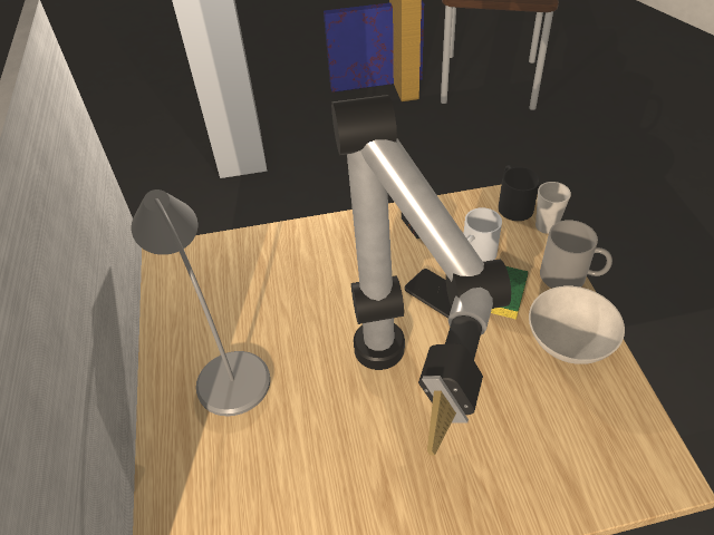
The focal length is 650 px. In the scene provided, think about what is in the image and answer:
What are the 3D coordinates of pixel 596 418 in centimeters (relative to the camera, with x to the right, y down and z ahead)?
(39.4, 24.9, 104.4)

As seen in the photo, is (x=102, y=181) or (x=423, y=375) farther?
(x=102, y=181)

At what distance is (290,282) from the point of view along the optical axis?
1279 mm

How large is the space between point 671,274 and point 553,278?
3.523 feet

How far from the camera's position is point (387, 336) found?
109.2 cm

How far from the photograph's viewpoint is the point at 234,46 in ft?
6.96

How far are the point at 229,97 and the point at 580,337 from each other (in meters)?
1.56

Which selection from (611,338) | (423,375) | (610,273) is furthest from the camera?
(610,273)

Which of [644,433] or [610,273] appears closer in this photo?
[644,433]

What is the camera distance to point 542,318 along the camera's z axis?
1.16 meters

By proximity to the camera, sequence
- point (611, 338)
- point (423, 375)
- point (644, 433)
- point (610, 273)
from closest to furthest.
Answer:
point (423, 375) → point (644, 433) → point (611, 338) → point (610, 273)

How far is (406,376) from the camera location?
112.0 cm

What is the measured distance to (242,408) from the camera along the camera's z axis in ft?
3.54

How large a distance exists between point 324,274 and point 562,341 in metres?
0.47

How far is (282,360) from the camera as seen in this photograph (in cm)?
115.6

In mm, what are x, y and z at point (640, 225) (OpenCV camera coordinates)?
(999, -147, 2220)

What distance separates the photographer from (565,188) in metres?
1.29

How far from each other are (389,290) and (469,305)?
0.20 meters

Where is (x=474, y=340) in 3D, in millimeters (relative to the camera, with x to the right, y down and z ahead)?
(152, 94, 828)

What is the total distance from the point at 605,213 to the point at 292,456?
1.66 metres

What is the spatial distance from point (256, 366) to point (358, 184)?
16.25 inches

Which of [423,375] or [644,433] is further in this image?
[644,433]

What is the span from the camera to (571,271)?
46.50 inches
